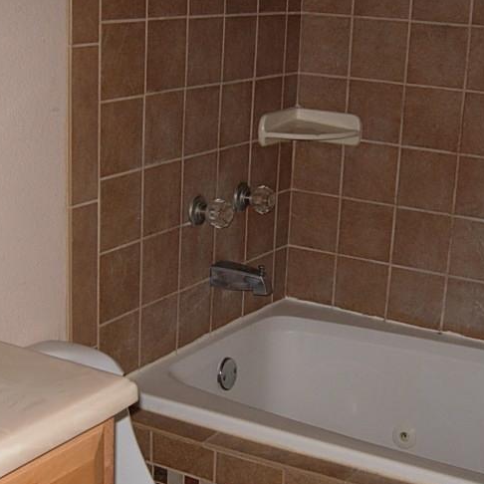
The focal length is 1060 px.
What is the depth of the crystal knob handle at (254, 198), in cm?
260.6
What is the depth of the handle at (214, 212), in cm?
245.0
